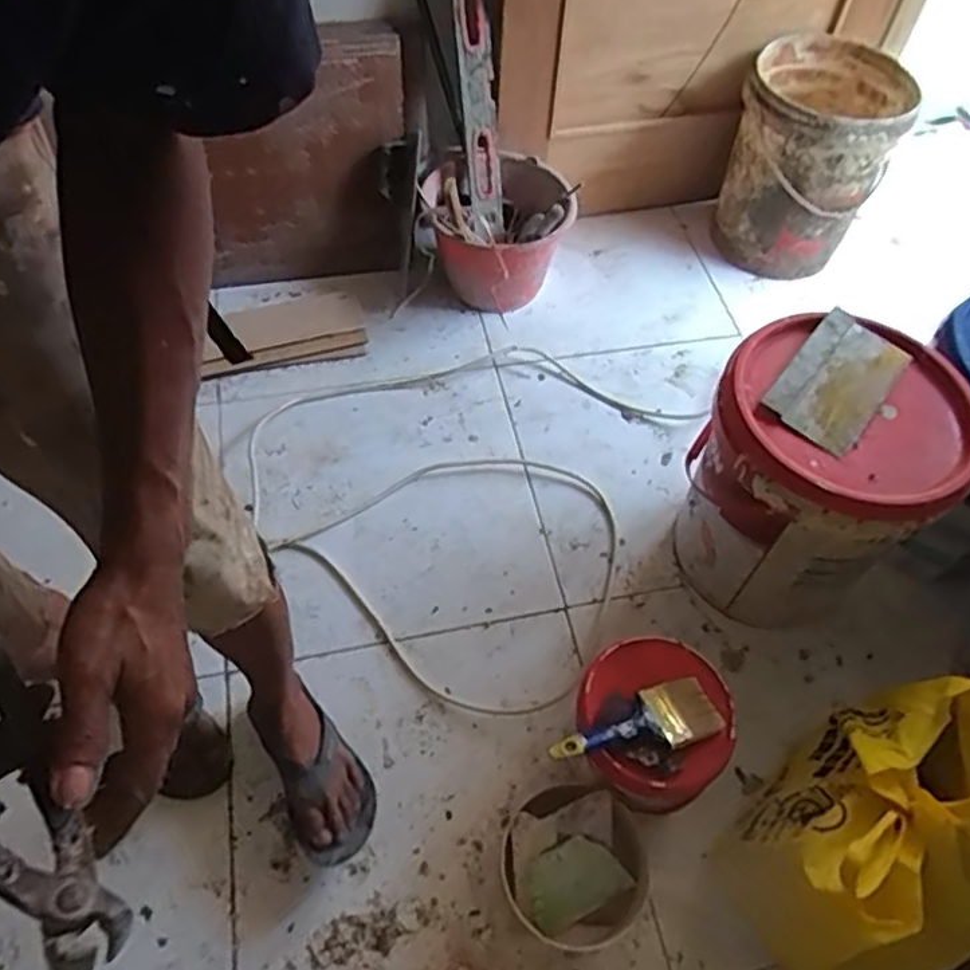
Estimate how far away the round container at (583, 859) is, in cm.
92.9
